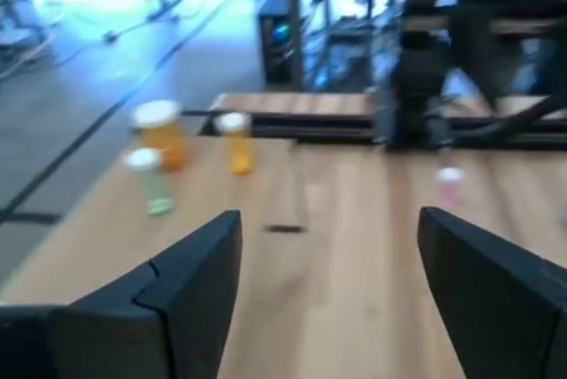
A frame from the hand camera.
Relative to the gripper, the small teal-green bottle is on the left.
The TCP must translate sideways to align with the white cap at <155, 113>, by 150 mm left.
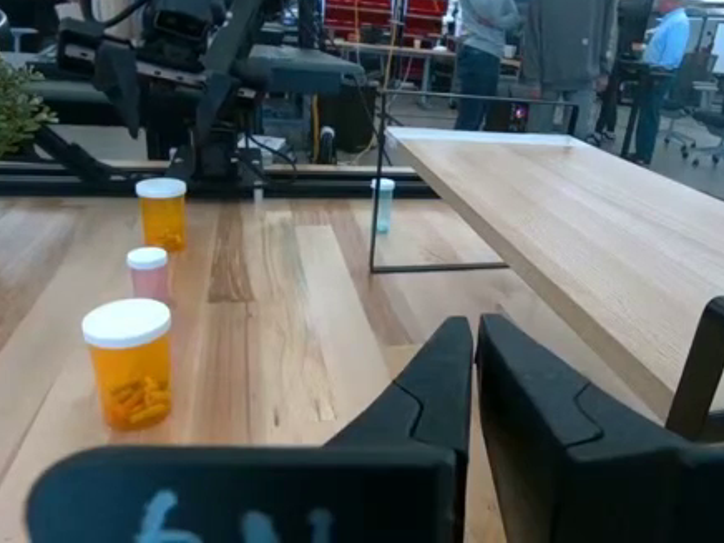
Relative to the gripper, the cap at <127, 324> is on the left.
